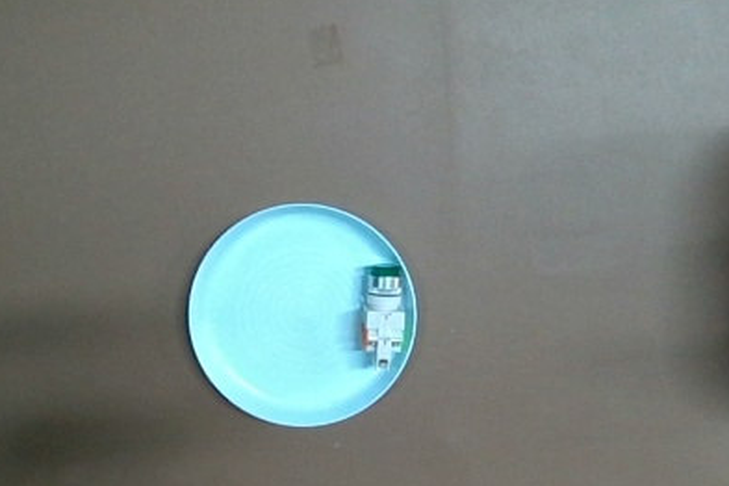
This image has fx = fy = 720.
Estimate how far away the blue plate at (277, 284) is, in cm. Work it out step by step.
True size ~ 18.3 cm
Edges: (303, 204), (303, 425)
Apparent size = 425 - 204 = 221 px
Depth = focal length * true size / apparent size = 720 * 18.3 / 221 = 59.6 cm
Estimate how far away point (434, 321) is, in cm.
60.1
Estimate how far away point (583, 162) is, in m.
0.579
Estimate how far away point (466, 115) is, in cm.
57.2
